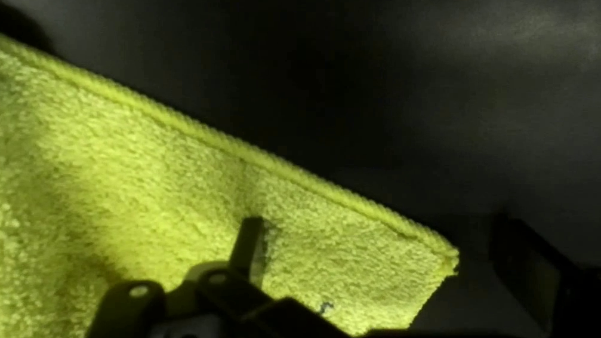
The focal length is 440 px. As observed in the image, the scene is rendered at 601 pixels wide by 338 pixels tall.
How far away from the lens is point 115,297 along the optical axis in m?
0.103

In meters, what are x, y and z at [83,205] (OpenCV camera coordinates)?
(-0.077, 0.013, 0.154)

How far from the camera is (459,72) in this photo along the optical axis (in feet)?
0.483

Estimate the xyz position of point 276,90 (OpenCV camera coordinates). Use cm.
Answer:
(-0.8, -2.6, 14.7)

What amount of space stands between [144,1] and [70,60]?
3.1cm

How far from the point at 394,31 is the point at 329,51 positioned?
2.2 centimetres

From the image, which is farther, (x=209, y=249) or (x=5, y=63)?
(x=209, y=249)

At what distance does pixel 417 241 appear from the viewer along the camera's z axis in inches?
6.35

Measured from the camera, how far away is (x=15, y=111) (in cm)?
13.7

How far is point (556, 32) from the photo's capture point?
14.4cm

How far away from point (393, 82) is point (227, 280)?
8.4 centimetres

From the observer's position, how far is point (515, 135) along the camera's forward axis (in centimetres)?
15.4

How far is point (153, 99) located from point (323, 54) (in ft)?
0.193

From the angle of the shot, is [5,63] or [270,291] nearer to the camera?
[5,63]

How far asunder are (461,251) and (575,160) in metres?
0.051

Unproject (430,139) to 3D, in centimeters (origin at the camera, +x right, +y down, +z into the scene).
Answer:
(4.6, -1.0, 15.4)

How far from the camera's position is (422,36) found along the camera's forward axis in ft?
0.471

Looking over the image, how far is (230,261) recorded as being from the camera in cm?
12.5

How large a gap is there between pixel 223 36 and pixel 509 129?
0.336 ft

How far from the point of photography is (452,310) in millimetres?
174
